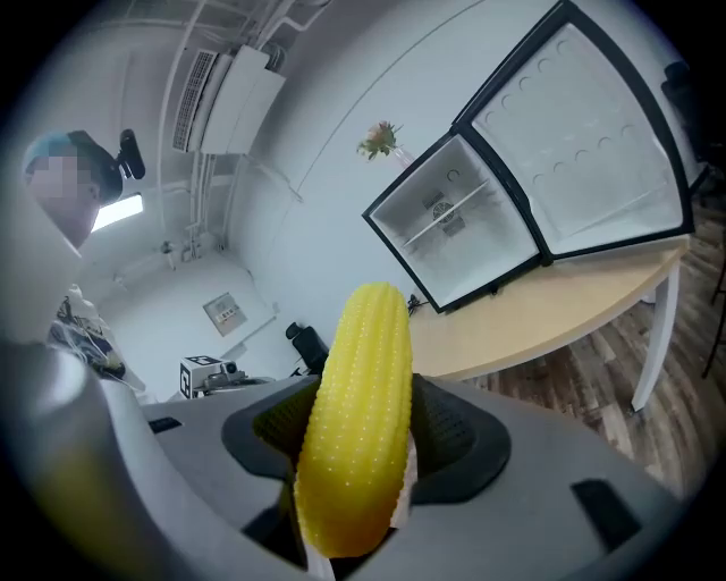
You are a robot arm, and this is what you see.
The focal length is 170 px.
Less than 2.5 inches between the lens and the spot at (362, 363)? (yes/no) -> No
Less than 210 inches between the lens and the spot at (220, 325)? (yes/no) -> Yes
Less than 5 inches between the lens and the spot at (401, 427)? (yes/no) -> Yes
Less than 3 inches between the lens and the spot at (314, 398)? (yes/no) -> No
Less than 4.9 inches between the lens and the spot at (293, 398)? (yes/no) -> Yes
